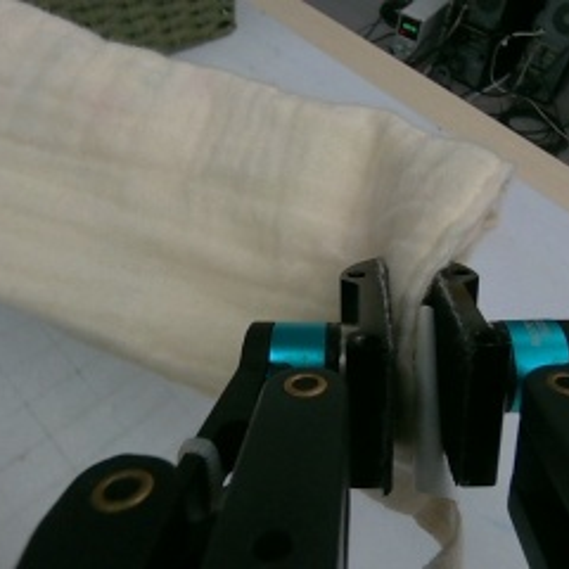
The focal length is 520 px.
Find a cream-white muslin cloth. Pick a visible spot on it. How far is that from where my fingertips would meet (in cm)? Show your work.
Where the fingertips would meet: pixel (391, 313), depth ≈ 11.2 cm
Cream-white muslin cloth: pixel (150, 197), depth ≈ 14.2 cm
Ahead = object depth - fingertip depth = 14.2 - 11.2 = 3.0 cm
Right of the fingertips ≈ -6.4 cm
Down from the fingertips ≈ -3.0 cm
Total distance = sqrt(ahead^2 + right^2 + down^2) = sqrt(3.0^2 + (-6.4)^2 + (-3.0)^2) = 7.7 cm
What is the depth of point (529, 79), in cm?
158.8
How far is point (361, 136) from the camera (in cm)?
13.8
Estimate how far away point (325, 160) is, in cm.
13.6
